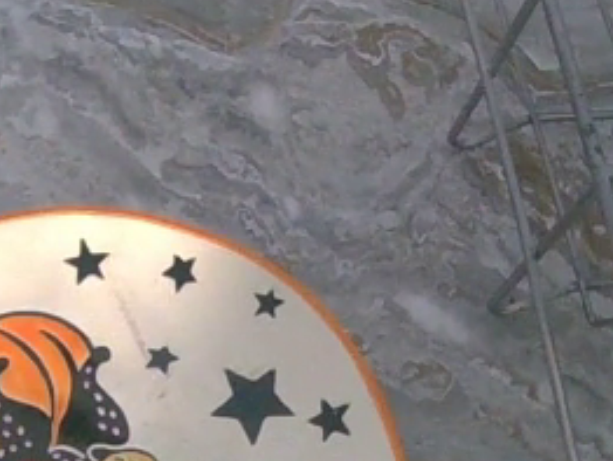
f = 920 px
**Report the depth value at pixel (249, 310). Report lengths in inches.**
12.8 in

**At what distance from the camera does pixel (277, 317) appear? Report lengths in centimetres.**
32.5 cm

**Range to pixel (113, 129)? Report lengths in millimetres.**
365 mm

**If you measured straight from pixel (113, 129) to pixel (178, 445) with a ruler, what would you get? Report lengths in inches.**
5.1 in

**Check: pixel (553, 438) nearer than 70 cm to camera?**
yes

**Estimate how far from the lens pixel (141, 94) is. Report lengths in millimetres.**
375 mm

